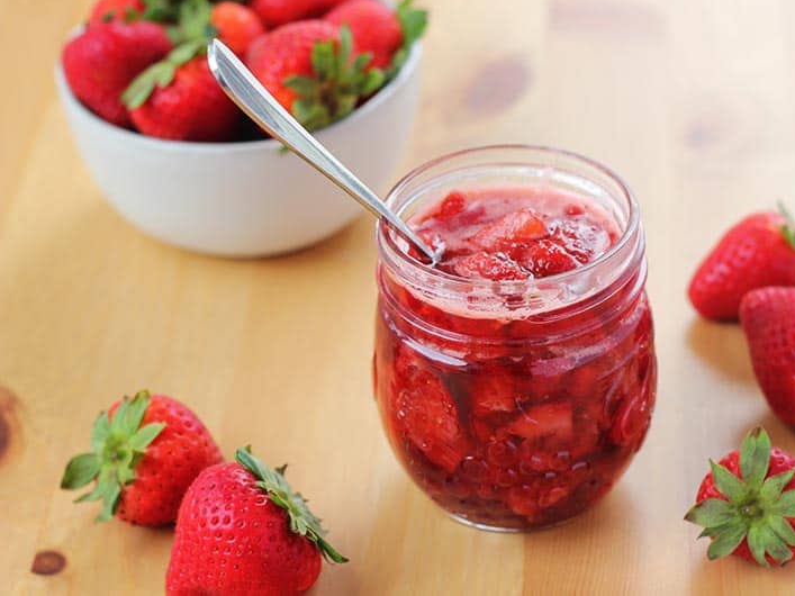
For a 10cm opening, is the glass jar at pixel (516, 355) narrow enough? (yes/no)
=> Yes
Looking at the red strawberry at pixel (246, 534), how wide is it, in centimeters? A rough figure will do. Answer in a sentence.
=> It measures about 4cm.
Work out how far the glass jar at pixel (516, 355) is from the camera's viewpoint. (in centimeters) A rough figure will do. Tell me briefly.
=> Close to 56cm.
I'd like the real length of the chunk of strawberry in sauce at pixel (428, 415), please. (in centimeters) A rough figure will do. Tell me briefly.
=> Best guess, 4cm.
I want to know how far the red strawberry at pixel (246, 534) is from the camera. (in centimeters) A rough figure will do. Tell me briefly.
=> About 56cm.
